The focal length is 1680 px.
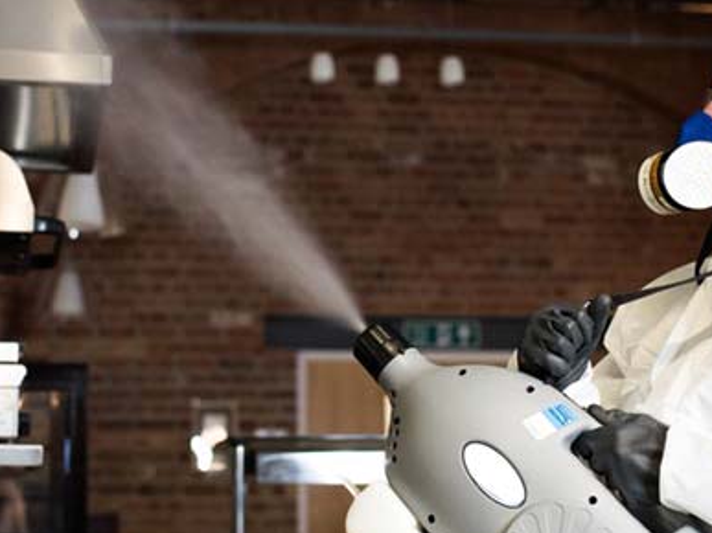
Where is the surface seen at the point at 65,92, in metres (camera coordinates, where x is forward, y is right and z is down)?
(3.63, -0.63, -0.38)

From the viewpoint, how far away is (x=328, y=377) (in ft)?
27.0

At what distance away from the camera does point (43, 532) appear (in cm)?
596

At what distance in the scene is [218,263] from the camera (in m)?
8.18

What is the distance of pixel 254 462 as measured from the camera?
406 cm

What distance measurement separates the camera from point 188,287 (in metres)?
8.14

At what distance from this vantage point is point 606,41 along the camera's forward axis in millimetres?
8225

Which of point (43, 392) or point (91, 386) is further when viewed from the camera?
point (91, 386)

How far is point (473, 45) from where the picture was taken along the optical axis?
331 inches

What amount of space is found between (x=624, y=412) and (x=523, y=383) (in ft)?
0.38

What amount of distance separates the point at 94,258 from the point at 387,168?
1519 millimetres

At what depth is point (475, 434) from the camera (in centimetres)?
186

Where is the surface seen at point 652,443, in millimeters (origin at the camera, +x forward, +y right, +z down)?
(1834, 320, 192)

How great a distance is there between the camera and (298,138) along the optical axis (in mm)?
8309

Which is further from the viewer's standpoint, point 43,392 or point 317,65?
point 317,65

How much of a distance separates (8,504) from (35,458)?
288cm

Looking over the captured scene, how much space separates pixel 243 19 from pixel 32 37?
184 inches

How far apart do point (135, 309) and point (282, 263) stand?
0.76 meters

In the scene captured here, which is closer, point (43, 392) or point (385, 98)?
point (43, 392)

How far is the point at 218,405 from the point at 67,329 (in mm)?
806

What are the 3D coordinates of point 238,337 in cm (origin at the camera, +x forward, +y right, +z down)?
(815, -57, 34)
